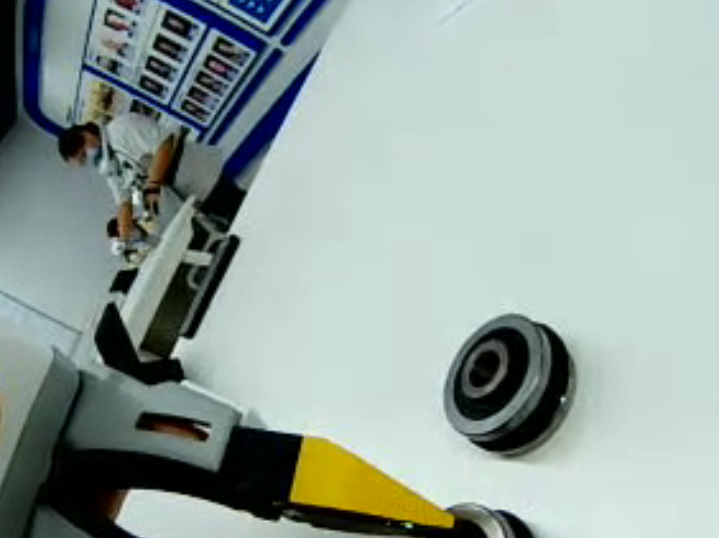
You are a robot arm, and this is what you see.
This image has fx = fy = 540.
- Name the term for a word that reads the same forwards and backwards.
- a palindrome
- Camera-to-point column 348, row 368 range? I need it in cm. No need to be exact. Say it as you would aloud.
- twenty-eight centimetres
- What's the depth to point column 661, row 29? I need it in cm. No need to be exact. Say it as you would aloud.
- twenty centimetres
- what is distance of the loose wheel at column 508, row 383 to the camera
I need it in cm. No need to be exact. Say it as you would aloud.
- fifteen centimetres
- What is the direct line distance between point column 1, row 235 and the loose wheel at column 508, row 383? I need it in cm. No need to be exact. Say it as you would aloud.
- four hundred fifty-nine centimetres
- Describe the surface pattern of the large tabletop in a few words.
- plain white, no pattern
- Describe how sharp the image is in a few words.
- somewhat soft and blurry
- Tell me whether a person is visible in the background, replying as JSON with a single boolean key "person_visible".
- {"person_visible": true}
